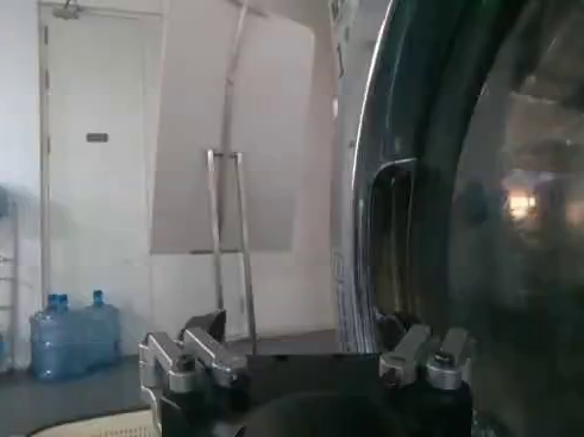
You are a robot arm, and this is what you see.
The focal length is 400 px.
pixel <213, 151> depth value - 1.35 meters
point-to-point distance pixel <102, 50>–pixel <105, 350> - 2.37 meters
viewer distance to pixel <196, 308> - 3.19 meters
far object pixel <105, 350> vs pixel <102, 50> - pixel <102, 50>
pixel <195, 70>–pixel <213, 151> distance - 0.26 meters
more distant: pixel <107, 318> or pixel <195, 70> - pixel <107, 318>
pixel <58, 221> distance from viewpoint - 2.91 meters
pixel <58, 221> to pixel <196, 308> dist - 1.24 meters
